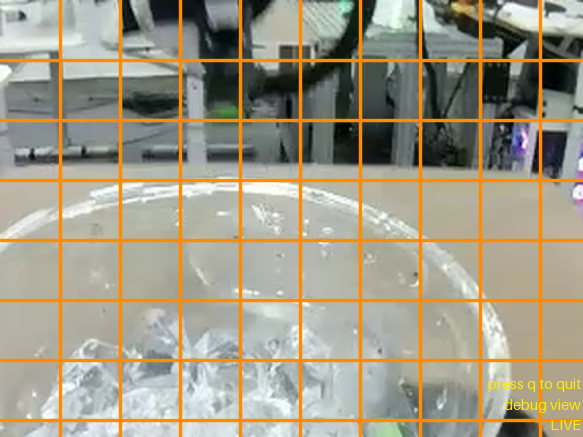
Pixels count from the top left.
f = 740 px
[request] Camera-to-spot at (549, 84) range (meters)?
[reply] about 2.62 metres
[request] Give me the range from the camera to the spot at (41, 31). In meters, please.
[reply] about 2.18 metres
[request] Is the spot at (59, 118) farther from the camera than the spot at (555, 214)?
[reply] yes
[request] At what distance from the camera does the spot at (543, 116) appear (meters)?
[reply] about 2.52 metres
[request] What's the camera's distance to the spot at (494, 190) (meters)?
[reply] about 0.73 metres
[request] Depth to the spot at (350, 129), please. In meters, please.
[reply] about 2.91 metres
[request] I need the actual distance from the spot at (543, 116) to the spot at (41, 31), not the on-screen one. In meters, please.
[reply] about 1.73 metres
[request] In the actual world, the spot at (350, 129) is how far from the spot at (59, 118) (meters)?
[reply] about 1.30 metres
